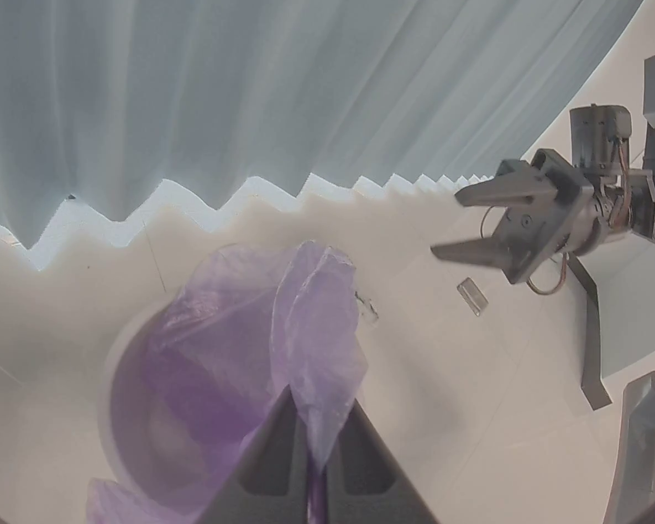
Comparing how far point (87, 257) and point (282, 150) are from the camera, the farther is point (282, 150).
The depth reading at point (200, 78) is 37.7 centimeters.
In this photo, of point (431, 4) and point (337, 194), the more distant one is point (337, 194).
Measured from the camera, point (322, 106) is 54.6 centimeters away.
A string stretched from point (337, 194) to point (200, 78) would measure 55.5 centimeters.
